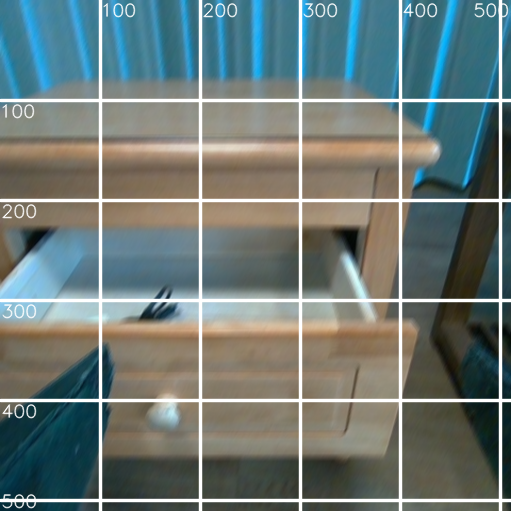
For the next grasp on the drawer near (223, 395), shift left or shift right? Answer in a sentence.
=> For alignment with the drawer near (223, 395), the direction of travel is left.
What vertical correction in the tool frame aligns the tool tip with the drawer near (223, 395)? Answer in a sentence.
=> In the gripper's frame, the drawer near (223, 395) sits relative to its pointing line, up or down, at 18.5 cm down.
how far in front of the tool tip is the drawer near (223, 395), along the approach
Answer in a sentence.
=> The forward offset of the drawer near (223, 395) from the gripper's fingertips along the gripper's axis is 15.6 cm.
